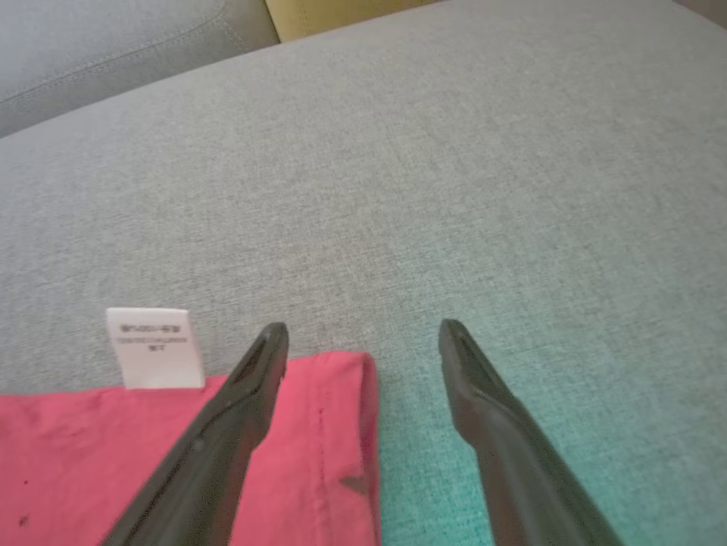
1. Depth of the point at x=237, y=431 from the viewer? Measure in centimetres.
That's 7.2 cm.
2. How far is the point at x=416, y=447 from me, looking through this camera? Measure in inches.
Its depth is about 4.5 in.
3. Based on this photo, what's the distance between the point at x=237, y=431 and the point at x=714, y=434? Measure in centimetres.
Somewhere around 13.8 cm.
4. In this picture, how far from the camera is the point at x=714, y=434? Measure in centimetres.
Somewhere near 10.7 cm.
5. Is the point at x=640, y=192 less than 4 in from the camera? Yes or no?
no
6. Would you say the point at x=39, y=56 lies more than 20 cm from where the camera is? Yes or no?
yes
